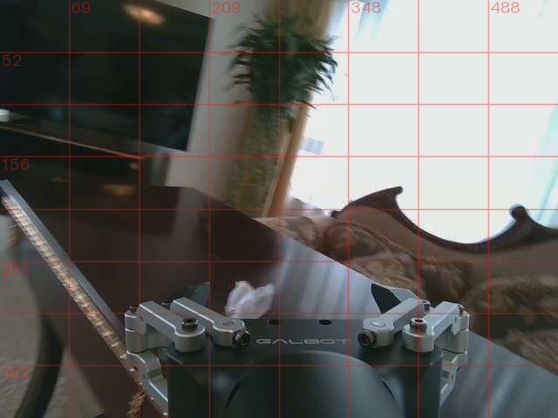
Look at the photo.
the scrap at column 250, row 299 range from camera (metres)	0.39
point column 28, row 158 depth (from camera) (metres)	2.30
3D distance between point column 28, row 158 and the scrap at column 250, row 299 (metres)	2.56
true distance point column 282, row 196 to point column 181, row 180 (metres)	0.86
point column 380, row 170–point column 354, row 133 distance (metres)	0.36
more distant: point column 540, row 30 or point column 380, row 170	point column 380, row 170
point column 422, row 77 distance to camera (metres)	2.29
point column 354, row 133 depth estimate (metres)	2.61
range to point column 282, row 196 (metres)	2.98
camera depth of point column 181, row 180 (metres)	2.88
